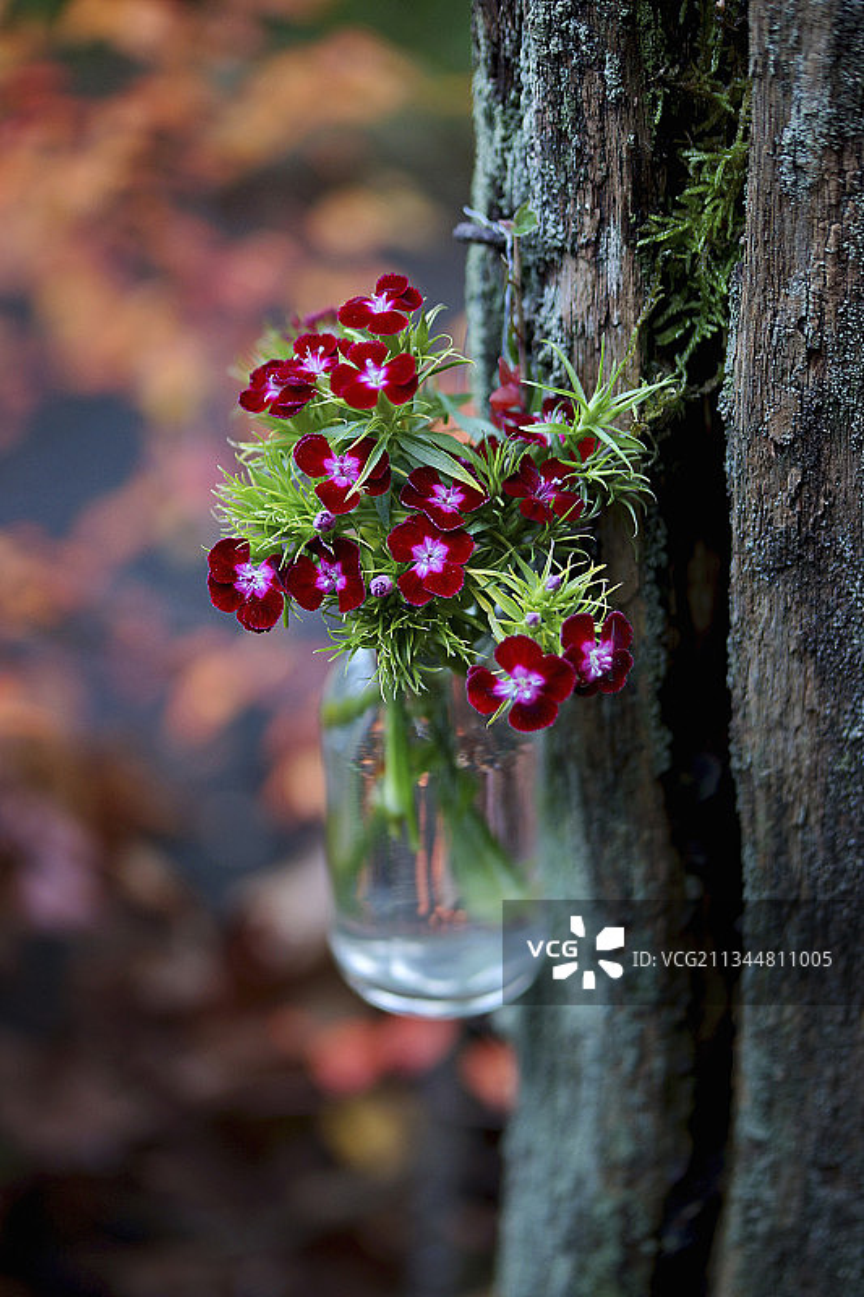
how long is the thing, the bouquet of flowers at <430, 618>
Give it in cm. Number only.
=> 16.4
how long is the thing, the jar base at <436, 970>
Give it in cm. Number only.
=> 5.4
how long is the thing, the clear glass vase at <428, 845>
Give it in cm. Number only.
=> 10.0
